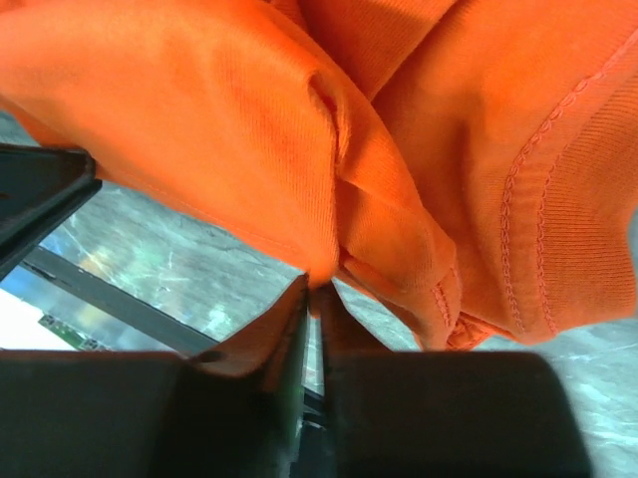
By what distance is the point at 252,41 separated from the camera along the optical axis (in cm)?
7.6

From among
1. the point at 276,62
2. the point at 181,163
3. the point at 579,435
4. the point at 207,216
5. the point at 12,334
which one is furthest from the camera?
the point at 12,334

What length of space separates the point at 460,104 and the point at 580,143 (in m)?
0.026

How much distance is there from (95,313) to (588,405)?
1.999 ft

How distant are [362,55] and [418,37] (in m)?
0.013

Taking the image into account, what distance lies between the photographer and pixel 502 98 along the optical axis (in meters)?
0.079

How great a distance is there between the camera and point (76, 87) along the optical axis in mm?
122

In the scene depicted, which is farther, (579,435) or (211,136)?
(211,136)

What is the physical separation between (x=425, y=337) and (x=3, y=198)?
175mm

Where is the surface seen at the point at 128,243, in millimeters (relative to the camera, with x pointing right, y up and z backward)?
(-136, -4, -267)

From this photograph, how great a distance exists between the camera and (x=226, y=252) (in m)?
0.208

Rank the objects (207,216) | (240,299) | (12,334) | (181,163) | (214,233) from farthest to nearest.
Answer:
(12,334) > (240,299) > (214,233) > (207,216) > (181,163)

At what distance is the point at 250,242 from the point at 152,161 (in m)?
0.049

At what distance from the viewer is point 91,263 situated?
0.354 meters

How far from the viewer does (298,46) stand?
75mm

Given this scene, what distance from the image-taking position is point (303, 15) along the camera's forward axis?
0.085 metres

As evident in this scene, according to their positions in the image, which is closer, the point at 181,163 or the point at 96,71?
the point at 96,71

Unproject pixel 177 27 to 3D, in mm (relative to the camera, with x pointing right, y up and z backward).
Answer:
(-32, 44, -82)

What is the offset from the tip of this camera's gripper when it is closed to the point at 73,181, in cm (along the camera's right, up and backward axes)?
(-10.6, 4.3, -2.1)

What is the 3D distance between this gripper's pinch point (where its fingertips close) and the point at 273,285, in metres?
0.068

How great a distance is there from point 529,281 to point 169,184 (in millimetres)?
128

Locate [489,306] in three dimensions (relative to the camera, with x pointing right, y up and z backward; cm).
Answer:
(4.8, -2.1, -11.6)

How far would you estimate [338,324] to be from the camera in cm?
9.6

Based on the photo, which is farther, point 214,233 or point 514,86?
point 214,233

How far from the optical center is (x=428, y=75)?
8.5 centimetres

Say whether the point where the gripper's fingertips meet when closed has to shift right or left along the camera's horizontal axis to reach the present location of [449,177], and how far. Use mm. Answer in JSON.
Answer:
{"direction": "right", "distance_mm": 37}

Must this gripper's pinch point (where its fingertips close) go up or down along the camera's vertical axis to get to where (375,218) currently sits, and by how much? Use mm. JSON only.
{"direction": "up", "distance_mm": 23}
